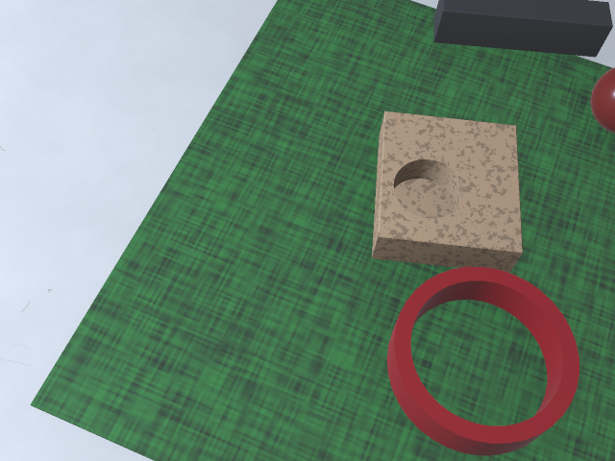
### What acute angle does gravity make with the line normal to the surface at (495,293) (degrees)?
90

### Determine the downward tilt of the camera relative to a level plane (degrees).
60

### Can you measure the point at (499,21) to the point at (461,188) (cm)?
13

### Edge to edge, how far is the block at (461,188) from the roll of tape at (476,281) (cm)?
1

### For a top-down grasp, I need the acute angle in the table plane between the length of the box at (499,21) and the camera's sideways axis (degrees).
4

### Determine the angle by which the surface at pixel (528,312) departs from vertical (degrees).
0

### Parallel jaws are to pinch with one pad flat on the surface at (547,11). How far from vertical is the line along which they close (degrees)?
0

